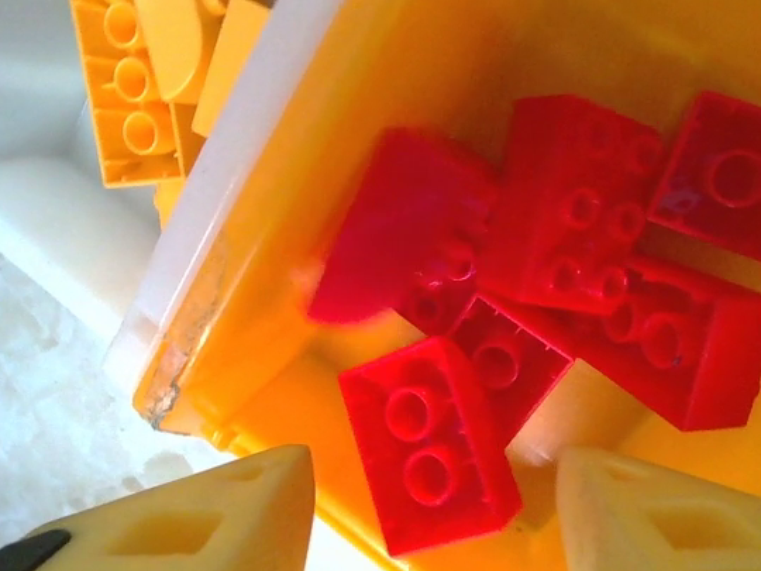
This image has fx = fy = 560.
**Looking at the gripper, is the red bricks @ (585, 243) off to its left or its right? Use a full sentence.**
From the hand's current position, the red bricks @ (585, 243) is to the right.

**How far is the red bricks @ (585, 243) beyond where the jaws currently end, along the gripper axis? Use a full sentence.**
The approach-axis offset between the TCP and the red bricks @ (585, 243) is 5.0 cm.

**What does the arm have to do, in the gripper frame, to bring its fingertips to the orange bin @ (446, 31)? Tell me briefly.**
It's 0.2 cm right, 6.6 cm up and 4.7 cm forward.

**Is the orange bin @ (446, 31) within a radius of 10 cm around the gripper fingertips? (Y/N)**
Y

